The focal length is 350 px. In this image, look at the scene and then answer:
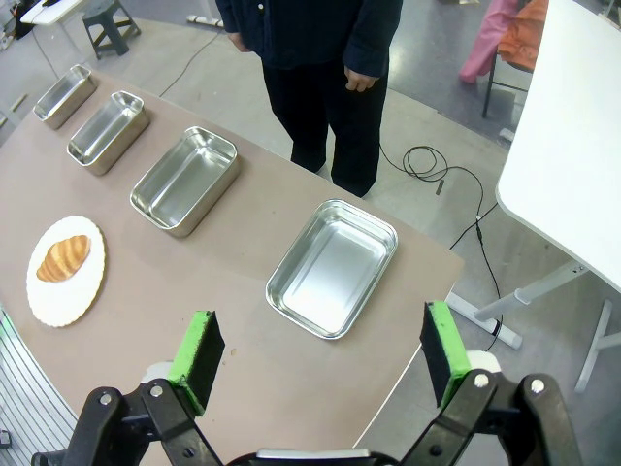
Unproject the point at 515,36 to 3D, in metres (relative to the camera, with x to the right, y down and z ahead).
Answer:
(1.010, -1.004, 1.305)

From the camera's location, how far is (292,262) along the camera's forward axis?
1.679 feet

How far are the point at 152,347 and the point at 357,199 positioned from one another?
41.0cm

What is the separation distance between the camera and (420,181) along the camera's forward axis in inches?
63.20

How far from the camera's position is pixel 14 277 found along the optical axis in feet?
1.86

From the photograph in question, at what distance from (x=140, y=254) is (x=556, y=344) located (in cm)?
160.2

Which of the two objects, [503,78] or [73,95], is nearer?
[73,95]

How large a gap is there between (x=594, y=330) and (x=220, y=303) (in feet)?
5.50

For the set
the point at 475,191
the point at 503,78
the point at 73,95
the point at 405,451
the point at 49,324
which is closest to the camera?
the point at 49,324

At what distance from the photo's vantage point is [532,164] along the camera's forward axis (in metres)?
0.59

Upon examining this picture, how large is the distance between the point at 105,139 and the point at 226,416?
628mm

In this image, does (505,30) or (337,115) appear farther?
(505,30)

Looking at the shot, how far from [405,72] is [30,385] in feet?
7.41

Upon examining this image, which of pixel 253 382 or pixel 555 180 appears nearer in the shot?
pixel 253 382

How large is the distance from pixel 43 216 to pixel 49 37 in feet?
11.26

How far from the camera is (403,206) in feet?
5.13

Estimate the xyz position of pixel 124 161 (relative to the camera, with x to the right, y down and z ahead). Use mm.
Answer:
(-386, -163, 644)

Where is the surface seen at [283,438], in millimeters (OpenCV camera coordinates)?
(-38, 280, 440)

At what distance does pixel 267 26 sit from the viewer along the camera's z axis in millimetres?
665

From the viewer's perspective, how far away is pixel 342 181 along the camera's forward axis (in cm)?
139.8

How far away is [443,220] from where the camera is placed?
151.9cm

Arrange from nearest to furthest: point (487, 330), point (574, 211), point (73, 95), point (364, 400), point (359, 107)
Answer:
1. point (364, 400)
2. point (574, 211)
3. point (73, 95)
4. point (359, 107)
5. point (487, 330)

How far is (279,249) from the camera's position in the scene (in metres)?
0.55
